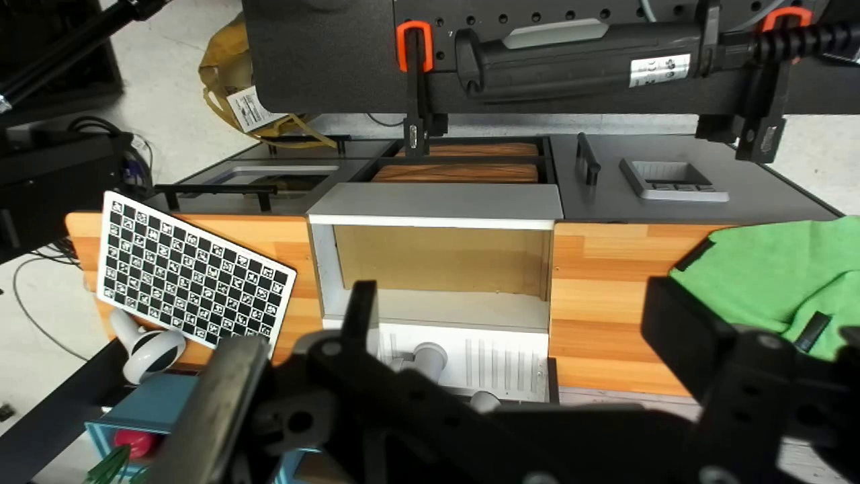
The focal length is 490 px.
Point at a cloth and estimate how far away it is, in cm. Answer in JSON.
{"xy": [775, 274], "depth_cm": 56.2}
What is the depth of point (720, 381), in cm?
9.4
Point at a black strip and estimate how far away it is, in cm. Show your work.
Pixel: (706, 244)
Edges: (677, 269), (710, 241)
Size in the image = √((710 − 677)² + (269 − 241)²) = 43 px
Real size ≈ 4.9 cm
Depth = focal length × real size / size in the image = 490 × 4.9 / 43 = 55.8 cm
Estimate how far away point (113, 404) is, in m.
0.80
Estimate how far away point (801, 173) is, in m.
1.06
